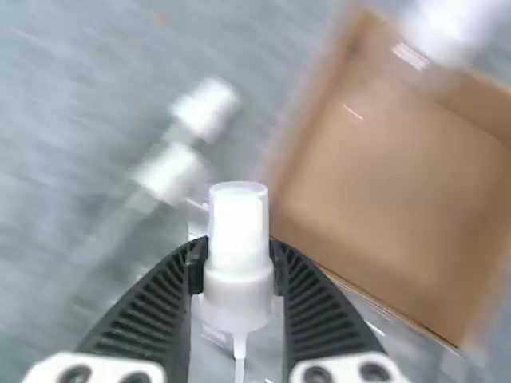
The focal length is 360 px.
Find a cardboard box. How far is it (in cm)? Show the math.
Position in the image: (389, 183)
Opposite edges: (349, 283), (470, 73)
Apparent size = √((470 − 349)² + (283 − 73)²) = 242 px
Real size ≈ 19.5 cm
Distance from the camera = focal length × real size / apparent size = 360 × 19.5 / 242 = 29.0 cm
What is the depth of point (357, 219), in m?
0.302
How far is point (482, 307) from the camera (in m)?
0.274
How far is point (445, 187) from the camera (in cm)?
30.3
